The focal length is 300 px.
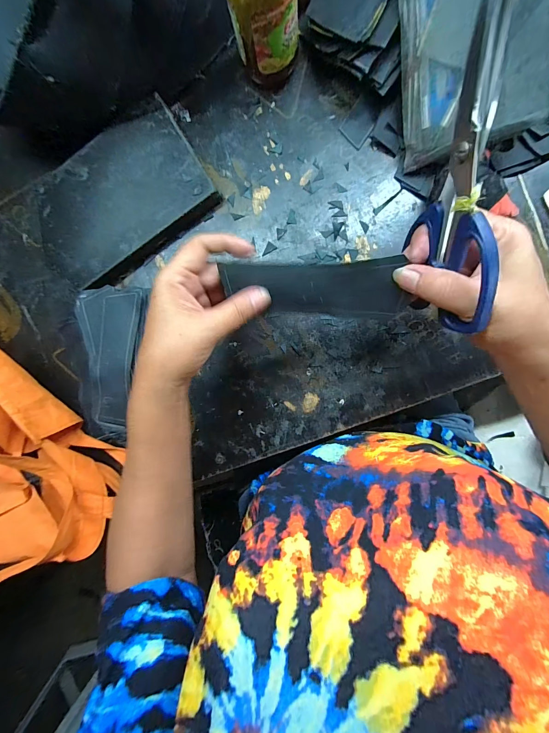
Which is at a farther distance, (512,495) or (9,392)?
(9,392)

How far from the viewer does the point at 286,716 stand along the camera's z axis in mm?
149

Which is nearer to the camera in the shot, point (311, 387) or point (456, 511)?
point (456, 511)

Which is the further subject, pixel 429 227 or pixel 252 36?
pixel 252 36

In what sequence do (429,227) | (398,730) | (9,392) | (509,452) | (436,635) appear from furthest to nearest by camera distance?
(509,452), (9,392), (429,227), (436,635), (398,730)

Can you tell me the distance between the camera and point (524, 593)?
158 millimetres

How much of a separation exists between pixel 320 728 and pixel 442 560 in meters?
0.10

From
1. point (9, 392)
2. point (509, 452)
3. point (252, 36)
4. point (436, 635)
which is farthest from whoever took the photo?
point (509, 452)

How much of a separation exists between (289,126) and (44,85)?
0.770ft

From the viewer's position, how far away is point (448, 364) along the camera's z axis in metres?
0.33

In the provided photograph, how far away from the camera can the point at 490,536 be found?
18.2 cm

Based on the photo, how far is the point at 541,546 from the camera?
0.563 feet

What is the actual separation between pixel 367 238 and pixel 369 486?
0.25 m

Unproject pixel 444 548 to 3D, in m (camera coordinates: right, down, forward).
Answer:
(0.104, 0.112, 0.187)

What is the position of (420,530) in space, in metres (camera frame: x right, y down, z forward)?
(0.096, 0.108, 0.200)

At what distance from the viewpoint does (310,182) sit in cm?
33.5

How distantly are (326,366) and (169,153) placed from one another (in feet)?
0.95

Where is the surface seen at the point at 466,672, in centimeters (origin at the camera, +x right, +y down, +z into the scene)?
(9.1, 14.5, 14.5)

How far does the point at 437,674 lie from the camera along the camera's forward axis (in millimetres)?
147

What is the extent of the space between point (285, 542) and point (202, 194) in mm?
344

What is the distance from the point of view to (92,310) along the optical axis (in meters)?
0.34

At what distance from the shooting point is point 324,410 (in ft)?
1.13

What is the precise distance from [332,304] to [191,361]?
122 mm
